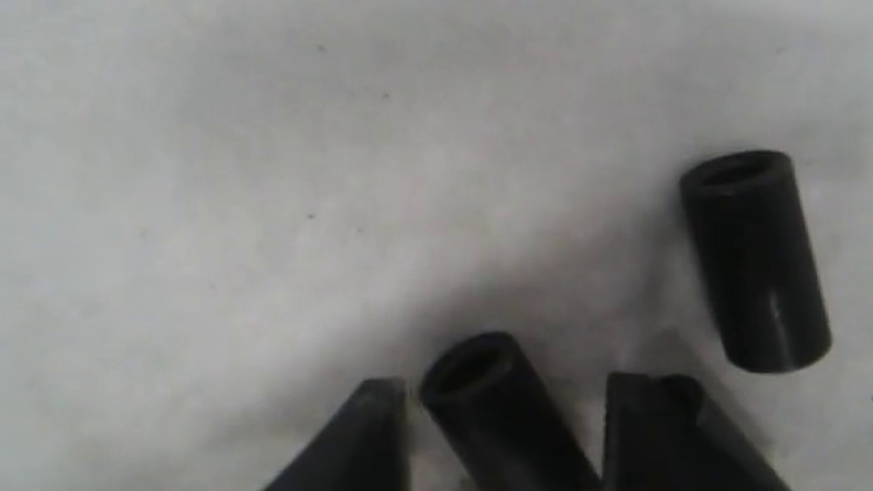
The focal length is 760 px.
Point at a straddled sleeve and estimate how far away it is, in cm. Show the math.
Pixel: (510, 442)
Endpoints: (469, 476), (561, 416)
Span in pixels = sqrt((561 - 469)^2 + (476 - 416)^2) = 110 px
Real span ≈ 1.8 cm
Distance from the camera = focal length * real span / span in pixels = 760 * 1.8 / 110 = 12.4 cm
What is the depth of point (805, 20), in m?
0.14
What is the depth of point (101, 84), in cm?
11.1
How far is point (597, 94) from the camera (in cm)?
12.9
